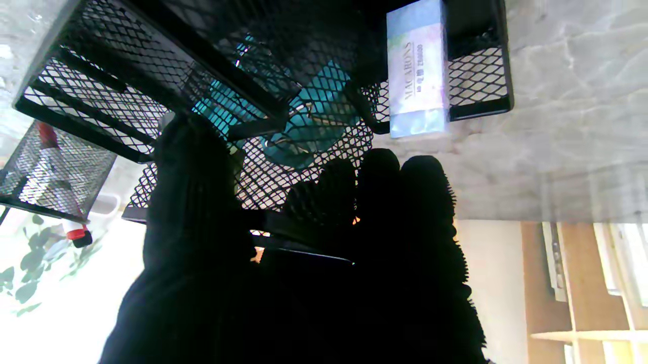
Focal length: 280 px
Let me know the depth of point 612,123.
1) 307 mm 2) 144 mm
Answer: 2) 144 mm
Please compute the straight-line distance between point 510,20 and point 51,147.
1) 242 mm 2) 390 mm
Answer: 2) 390 mm
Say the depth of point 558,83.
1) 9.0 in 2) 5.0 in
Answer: 2) 5.0 in
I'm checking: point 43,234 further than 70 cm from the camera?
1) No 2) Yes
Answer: 2) Yes
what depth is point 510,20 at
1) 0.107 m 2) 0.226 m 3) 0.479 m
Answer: 1) 0.107 m
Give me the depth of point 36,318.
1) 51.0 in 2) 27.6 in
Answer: 2) 27.6 in
